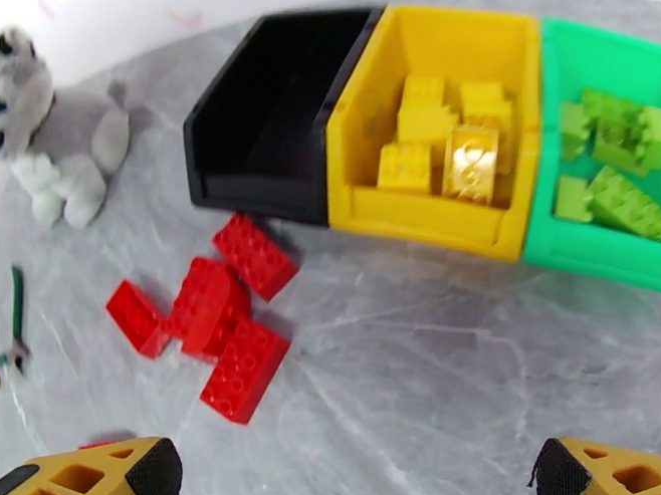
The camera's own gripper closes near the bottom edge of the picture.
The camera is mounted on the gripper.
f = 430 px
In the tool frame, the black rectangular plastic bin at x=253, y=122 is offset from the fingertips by nine centimetres to the left, three centimetres up and thirty-one centimetres forward.
